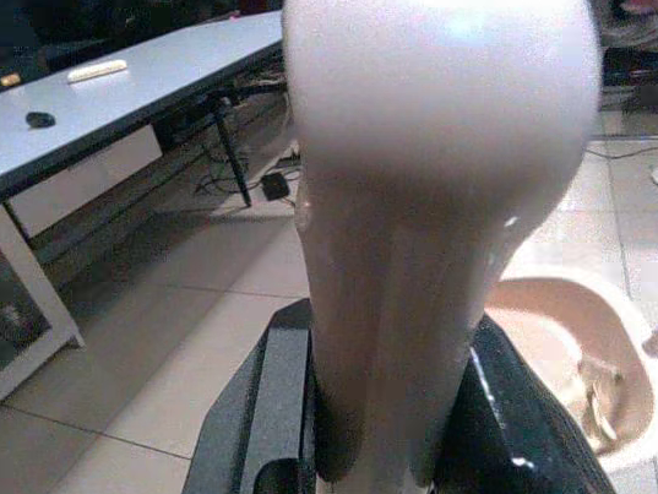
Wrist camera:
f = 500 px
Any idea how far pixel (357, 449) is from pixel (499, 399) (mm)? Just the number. 20
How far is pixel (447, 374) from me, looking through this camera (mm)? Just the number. 60
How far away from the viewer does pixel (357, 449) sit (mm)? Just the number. 67
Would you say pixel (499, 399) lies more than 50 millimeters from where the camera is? Yes
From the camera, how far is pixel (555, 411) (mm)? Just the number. 64
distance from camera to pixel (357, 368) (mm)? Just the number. 60
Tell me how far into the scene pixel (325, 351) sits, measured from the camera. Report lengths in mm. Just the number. 63
